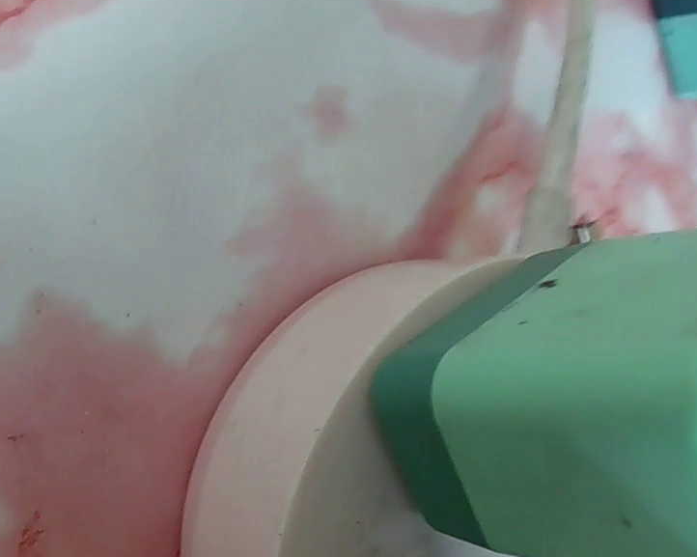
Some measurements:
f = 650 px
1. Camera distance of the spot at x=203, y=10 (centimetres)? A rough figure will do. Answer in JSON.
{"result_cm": 10}
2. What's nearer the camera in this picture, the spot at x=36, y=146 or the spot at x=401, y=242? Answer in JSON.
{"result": "spot at x=36, y=146"}
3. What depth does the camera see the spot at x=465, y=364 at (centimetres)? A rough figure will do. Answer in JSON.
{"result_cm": 7}
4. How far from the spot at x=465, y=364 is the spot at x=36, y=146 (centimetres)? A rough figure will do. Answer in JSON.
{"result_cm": 6}
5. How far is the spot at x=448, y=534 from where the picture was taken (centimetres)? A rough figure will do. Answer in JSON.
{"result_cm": 8}
